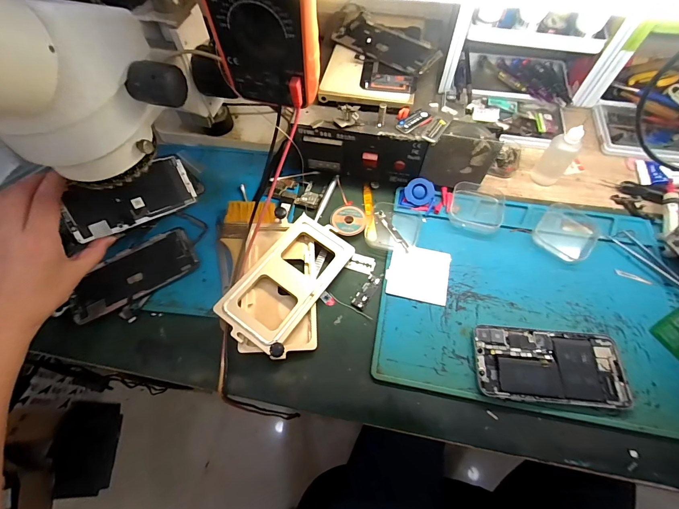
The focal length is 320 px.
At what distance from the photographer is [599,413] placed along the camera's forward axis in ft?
0.97

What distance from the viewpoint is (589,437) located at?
0.29 m

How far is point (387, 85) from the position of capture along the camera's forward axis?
1.217 feet

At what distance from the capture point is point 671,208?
392 millimetres

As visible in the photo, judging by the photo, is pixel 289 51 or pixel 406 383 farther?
pixel 406 383

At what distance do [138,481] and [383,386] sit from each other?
99.3cm

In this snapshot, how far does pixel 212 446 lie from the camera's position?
956mm

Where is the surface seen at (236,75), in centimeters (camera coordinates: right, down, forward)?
(-9.7, -16.8, 30.1)

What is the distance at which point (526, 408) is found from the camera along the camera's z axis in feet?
0.99

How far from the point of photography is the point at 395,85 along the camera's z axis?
0.37m

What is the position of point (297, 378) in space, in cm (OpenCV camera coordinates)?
(-4.2, 12.6, 32.3)

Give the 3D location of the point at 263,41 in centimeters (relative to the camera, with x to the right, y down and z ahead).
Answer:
(-6.3, -17.6, 26.5)

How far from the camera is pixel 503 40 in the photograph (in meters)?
0.46

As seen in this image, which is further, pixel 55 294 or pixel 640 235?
pixel 640 235

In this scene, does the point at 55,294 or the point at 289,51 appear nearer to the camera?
the point at 289,51

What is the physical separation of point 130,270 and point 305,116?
275 millimetres

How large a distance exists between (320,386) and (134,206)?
30.1cm

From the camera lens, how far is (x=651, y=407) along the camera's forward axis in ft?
0.99

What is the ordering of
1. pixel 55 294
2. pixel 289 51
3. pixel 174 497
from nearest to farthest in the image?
pixel 289 51 < pixel 55 294 < pixel 174 497

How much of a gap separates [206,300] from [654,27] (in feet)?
2.10

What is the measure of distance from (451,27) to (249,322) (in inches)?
18.48

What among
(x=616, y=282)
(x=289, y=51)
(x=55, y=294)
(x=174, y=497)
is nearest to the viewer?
(x=289, y=51)

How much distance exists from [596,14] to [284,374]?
59.6 centimetres
